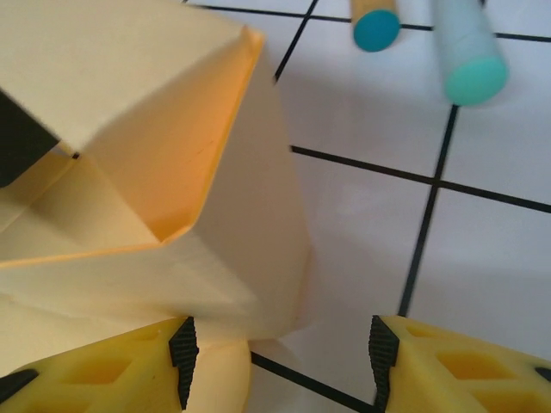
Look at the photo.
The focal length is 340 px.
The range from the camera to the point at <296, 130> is 18 cm.
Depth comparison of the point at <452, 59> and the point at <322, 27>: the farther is the point at <322, 27>.
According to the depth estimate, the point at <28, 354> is 16 cm from the camera.
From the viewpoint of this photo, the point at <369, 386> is 13 cm away.
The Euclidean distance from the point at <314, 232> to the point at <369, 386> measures 7 cm.
